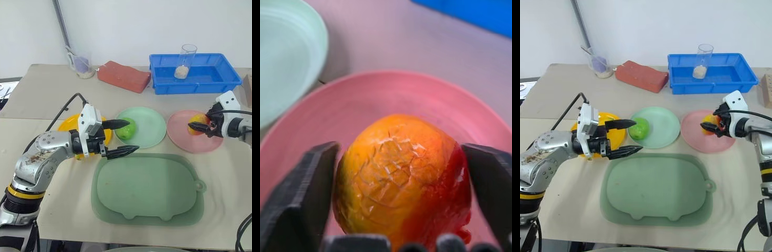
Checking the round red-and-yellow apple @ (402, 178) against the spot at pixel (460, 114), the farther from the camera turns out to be the spot at pixel (460, 114).
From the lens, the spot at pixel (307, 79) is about nineteen centimetres away.
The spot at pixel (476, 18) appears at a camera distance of twenty-four centimetres.
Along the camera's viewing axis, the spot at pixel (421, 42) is twenty-four centimetres out.
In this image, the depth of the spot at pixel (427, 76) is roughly eighteen centimetres.
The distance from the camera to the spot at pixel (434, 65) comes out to twenty-two centimetres.
